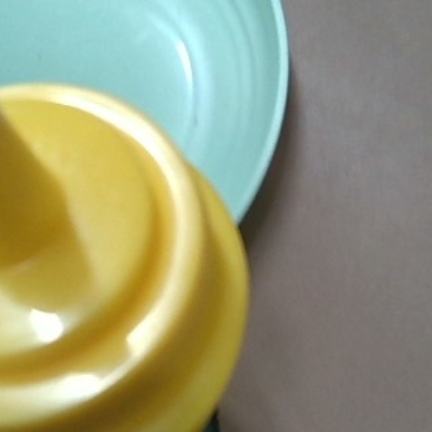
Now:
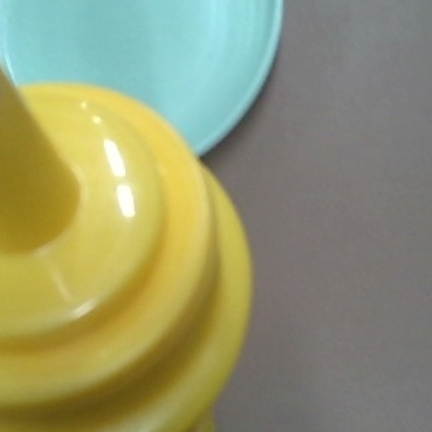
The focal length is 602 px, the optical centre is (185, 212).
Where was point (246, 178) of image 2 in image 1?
[315, 268]
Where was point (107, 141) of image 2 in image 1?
moved
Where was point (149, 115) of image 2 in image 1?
moved
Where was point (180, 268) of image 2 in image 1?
moved
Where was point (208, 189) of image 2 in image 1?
moved
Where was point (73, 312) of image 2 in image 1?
moved
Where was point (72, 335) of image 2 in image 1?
moved
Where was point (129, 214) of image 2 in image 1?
moved
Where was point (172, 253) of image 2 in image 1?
moved
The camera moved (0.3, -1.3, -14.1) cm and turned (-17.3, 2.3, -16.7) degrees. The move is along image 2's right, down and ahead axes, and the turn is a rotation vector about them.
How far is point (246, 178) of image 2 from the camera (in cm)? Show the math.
In image 1: (315, 268)
Lens distortion: small
Without the rotation = (315, 268) rotated by (17.3, -2.3, 16.7) degrees = (296, 119)
Parallax in y = 119 − 178 = -59 px
Pixels from centre = 119 − 212 = -93 px
Depth = (focal length × move down − pixels from centre × move ahead) / parallax = (602 × (-1.3) − (-93) × (-14.1)) / (-59) = (-782.6 − 1311.3) / (-59) = -2093.9 / (-59) = 35.5 cm
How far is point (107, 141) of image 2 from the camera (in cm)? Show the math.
In image 1: it moved, so can't triangulate
Estimated depth ≈ 7.5 cm
